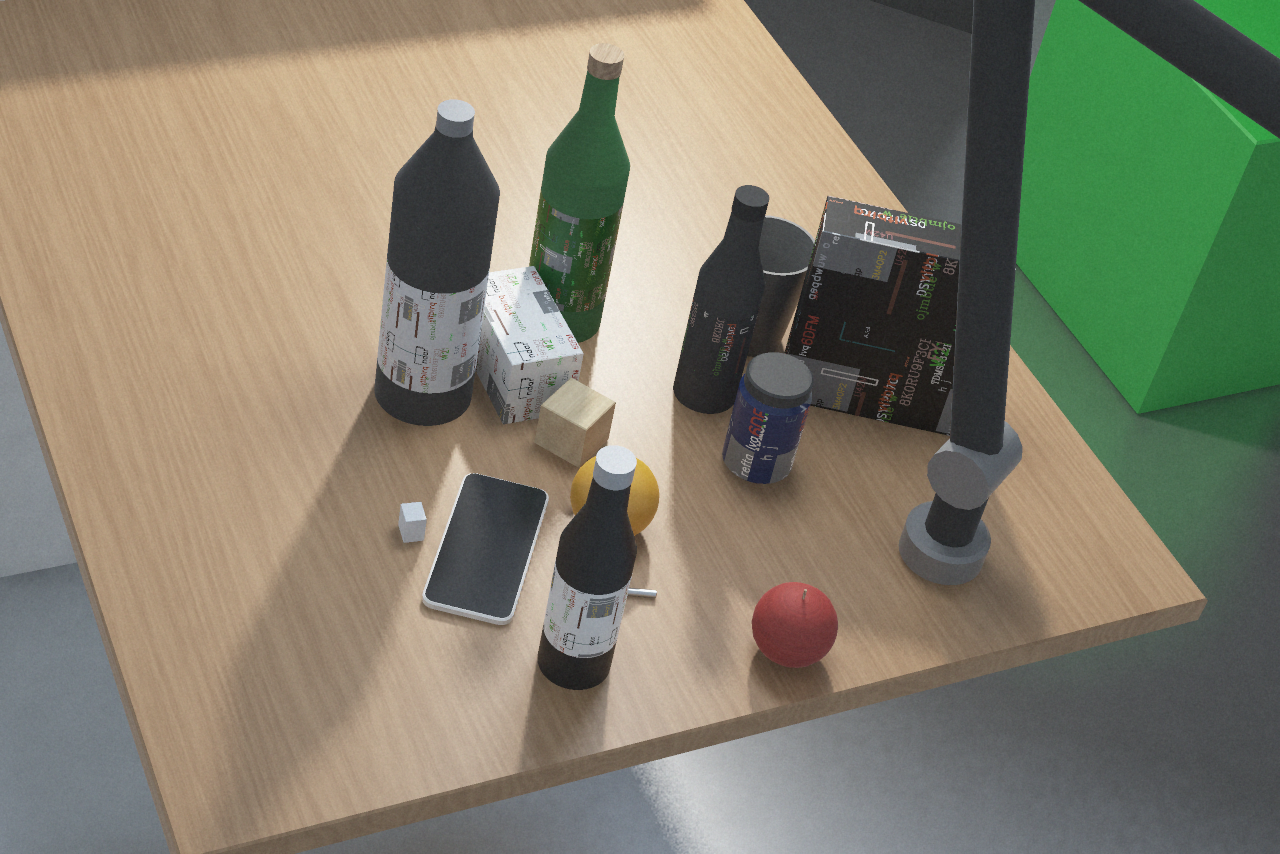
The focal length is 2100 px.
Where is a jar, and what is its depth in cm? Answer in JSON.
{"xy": [768, 418], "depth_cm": 182.2}
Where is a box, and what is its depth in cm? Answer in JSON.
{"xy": [523, 345], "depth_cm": 185.7}
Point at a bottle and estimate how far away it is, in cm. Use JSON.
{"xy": [583, 199], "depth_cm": 186.2}
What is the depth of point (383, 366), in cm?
184.9
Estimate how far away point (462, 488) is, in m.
1.811
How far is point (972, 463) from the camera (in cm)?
173.4
